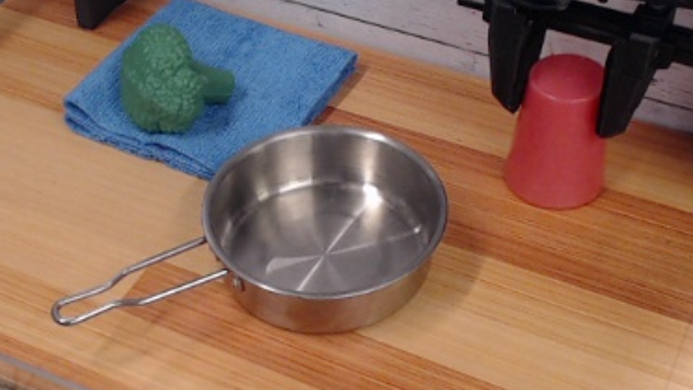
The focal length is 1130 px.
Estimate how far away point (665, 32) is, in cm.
42.0
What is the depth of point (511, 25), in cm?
44.2
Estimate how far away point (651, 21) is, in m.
0.423
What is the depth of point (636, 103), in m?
0.439
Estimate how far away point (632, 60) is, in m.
0.427
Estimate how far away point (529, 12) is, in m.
0.441
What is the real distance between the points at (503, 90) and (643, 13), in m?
0.063
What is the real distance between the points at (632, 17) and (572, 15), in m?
0.022
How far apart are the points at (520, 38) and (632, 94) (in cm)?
4.8
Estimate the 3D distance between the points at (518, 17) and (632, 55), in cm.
4.5
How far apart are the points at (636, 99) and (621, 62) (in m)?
0.017
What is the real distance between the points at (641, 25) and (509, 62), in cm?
5.5
